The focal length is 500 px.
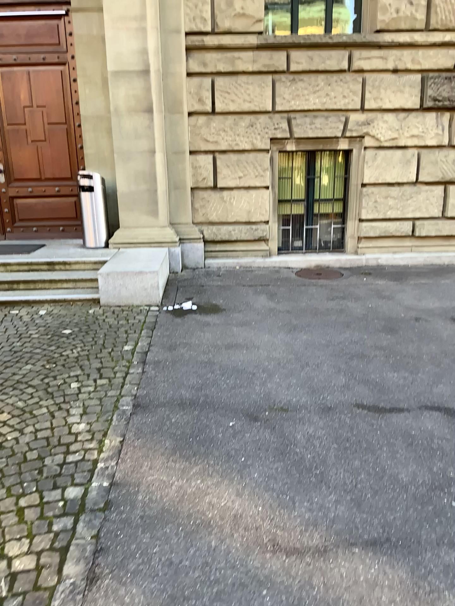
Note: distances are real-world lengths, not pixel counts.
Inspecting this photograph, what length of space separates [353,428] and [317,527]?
92 centimetres

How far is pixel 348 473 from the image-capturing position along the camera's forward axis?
8.75 feet

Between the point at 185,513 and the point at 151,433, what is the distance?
0.76 metres

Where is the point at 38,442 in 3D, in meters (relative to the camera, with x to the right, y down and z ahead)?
(-1.12, 0.87, 2.97)

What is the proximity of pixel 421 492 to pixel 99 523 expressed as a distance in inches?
62.2

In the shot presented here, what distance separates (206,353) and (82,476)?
5.70 feet

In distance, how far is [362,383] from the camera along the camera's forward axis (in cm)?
367

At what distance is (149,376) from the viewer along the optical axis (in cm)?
381

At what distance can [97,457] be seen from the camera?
9.28 feet

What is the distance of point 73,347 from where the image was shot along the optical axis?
170 inches

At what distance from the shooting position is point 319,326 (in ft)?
15.5

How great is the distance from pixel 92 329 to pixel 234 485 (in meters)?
2.61

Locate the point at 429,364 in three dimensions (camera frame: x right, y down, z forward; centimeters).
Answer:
(160, 54, 397)

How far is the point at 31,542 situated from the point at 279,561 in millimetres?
1090

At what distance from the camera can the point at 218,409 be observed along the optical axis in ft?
10.9

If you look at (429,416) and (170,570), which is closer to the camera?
(170,570)

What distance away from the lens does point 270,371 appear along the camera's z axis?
3875 millimetres

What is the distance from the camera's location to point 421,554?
6.97 ft

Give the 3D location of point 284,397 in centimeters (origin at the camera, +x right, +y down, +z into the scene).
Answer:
(40, 70, 348)
